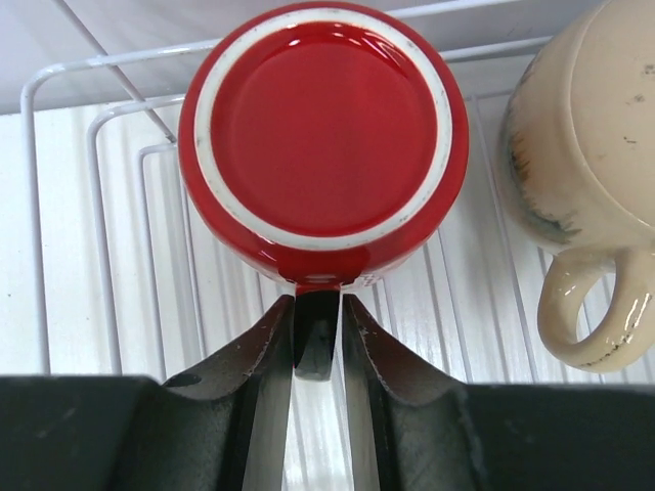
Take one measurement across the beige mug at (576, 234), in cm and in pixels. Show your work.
Actual span ≈ 11.6 cm
Edge pixels: (576, 20), (576, 367)
Span in the image = 367 − 20 = 347 px
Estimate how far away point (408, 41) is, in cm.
10.7
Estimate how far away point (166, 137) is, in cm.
21.3
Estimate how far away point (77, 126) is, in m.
0.218
